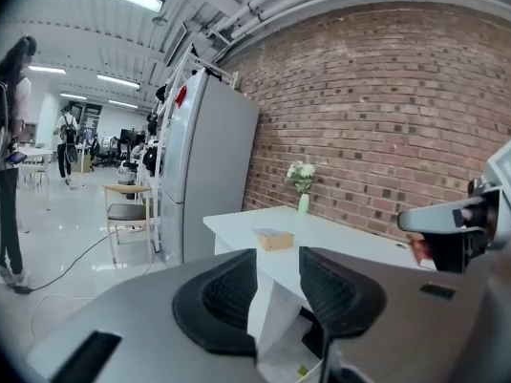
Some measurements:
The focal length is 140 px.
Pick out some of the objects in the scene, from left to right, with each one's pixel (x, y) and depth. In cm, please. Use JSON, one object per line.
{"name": "black backpack", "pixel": [149, 159], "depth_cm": 97.0}
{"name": "gray refrigerator", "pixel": [206, 153], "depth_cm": 85.9}
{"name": "brown cardboard box", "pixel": [269, 239], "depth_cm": 40.0}
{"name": "white flower bouquet", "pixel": [301, 174], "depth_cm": 83.0}
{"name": "green vase", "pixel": [304, 202], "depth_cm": 84.0}

